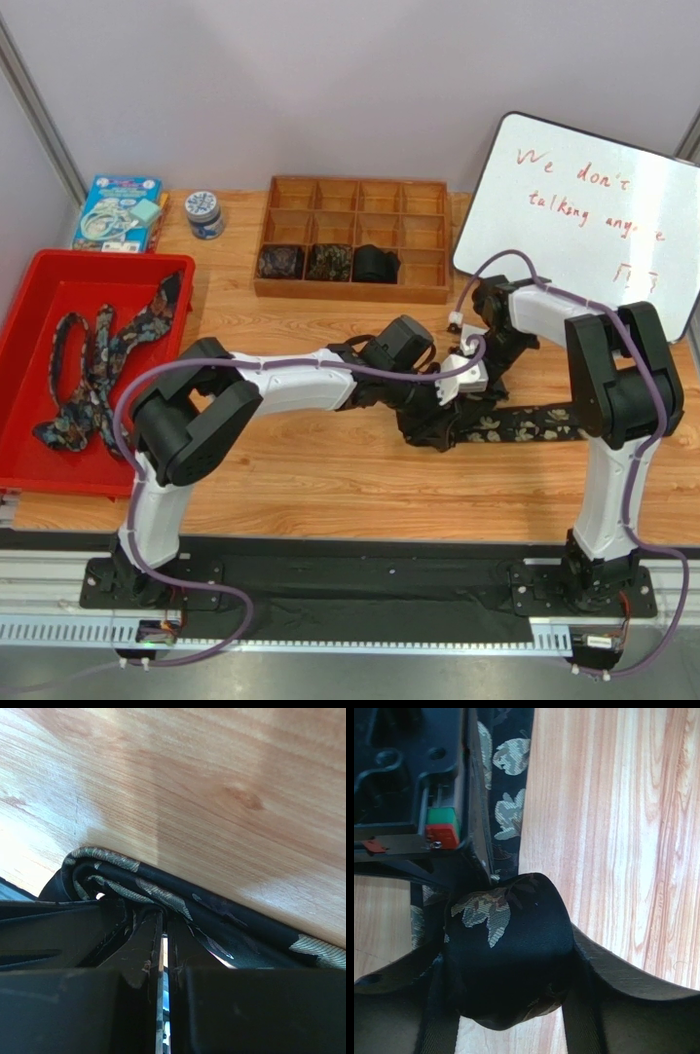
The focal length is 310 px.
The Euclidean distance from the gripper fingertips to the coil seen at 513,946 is 0.050 metres.
